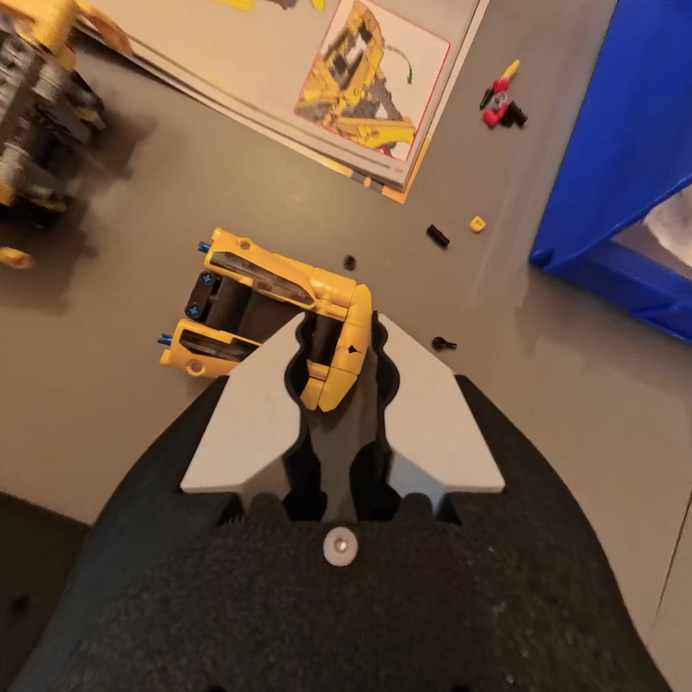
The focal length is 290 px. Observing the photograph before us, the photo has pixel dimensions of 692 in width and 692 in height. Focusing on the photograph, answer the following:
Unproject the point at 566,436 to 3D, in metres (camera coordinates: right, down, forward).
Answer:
(0.147, 0.060, 0.194)

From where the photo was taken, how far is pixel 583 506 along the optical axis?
193mm

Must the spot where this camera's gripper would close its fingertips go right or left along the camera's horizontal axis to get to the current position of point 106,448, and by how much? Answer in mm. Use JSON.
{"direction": "left", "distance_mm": 128}

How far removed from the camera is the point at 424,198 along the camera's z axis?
0.186 meters

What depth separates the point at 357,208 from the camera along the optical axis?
18.0 centimetres

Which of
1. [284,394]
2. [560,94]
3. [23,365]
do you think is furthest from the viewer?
[560,94]

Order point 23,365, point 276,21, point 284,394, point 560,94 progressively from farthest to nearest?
point 560,94, point 276,21, point 23,365, point 284,394

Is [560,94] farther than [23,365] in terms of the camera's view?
Yes

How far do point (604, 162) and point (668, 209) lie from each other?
3.9cm

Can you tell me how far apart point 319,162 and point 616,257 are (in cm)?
16.9

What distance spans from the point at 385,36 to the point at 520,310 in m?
0.196

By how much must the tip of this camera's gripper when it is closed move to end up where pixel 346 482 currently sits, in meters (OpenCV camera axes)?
(0.001, 0.096, 0.021)

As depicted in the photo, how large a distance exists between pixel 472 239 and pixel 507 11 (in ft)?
0.530

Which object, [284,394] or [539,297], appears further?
[539,297]

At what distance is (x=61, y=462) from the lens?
0.153 meters

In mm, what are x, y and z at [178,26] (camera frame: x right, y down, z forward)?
(-94, -179, 163)

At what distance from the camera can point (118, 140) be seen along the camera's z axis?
0.162 meters

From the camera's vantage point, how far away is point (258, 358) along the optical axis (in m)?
0.101

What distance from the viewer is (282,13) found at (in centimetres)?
17.5

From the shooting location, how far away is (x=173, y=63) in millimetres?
163

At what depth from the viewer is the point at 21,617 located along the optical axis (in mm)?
130

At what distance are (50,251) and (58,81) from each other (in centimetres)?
7.8

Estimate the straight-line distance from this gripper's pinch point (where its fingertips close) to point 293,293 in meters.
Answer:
0.029

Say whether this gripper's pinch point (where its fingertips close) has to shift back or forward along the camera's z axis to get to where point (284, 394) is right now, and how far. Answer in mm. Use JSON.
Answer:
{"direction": "back", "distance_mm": 65}

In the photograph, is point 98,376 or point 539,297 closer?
point 98,376

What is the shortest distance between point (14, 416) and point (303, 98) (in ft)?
0.784

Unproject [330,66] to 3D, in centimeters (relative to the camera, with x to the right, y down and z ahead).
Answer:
(-0.9, -17.3, 18.0)
